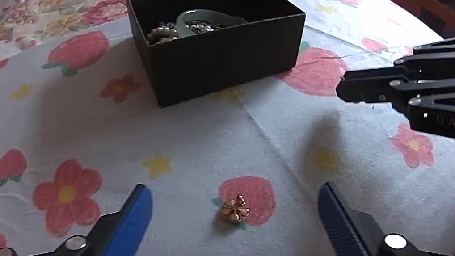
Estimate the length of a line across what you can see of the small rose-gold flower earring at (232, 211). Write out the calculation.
True size ≈ 1.5 cm
Edges: (222, 217), (246, 205)
Size in pixels = √((246 - 222)² + (217 - 205)²) = 27 px
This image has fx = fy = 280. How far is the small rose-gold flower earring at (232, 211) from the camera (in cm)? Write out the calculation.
Distance = focal length · true size / size in pixels = 280 · 1.5 / 27 = 15.6 cm
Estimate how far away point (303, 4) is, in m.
0.350
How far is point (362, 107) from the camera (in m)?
0.215
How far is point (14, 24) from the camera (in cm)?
83.0
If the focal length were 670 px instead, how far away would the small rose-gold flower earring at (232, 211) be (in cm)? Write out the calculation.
Distance = focal length · true size / size in pixels = 670 · 1.5 / 27 = 37.2 cm
